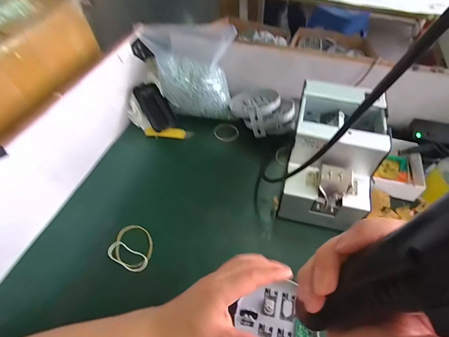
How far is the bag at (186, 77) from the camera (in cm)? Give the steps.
Endpoints: (136, 32), (237, 32)
Physical span ≈ 20.8 cm
Apparent span = 237 - 136 = 101 px
Focal length ≈ 250 px
Depth = focal length · physical span / apparent span = 250 · 20.8 / 101 = 51.5 cm
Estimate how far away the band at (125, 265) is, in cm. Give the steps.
Endpoints: (108, 247), (145, 267)
Physical span ≈ 6.2 cm
Apparent span = √((145 - 108)² + (267 - 247)²) = 42 px
Depth = focal length · physical span / apparent span = 250 · 6.2 / 42 = 36.9 cm
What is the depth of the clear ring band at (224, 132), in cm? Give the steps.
Endpoints: (213, 132), (239, 132)
Physical span ≈ 5.5 cm
Apparent span = 239 - 213 = 26 px
Depth = focal length · physical span / apparent span = 250 · 5.5 / 26 = 52.9 cm
